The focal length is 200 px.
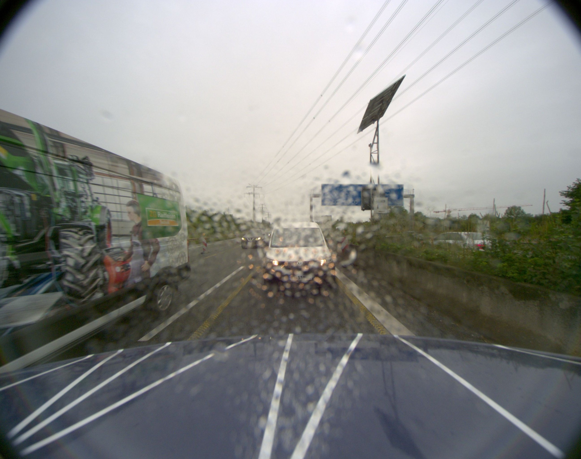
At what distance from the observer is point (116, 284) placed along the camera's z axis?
2695 mm

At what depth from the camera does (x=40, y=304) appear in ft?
6.22

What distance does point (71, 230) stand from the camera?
2200 mm

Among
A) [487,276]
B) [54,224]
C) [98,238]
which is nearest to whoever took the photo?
[54,224]

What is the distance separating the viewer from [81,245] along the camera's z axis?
7.44 feet

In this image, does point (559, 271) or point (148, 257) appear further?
point (148, 257)

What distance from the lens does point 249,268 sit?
29.8 ft

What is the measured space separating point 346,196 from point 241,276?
117 ft

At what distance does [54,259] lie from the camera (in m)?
2.03

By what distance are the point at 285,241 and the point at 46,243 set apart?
534 cm

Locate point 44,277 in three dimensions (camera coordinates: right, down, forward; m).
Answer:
(-2.35, 0.43, 1.94)

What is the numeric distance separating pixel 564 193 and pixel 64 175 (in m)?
44.2

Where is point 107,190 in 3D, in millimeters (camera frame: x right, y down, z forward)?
(-2439, -548, 2702)

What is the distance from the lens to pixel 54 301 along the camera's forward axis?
2.02 m

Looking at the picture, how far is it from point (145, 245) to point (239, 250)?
14054 mm

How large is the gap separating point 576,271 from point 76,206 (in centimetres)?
557

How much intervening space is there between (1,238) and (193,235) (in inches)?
1313

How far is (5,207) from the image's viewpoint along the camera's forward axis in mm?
1721

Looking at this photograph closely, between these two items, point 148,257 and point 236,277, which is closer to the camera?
point 148,257

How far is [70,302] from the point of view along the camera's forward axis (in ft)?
6.97

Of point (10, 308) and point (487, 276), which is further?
point (487, 276)

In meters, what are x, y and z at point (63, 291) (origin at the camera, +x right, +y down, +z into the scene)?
(-2.33, 0.61, 2.09)

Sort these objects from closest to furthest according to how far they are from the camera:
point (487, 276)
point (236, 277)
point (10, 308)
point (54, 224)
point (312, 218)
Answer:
point (10, 308)
point (54, 224)
point (487, 276)
point (236, 277)
point (312, 218)
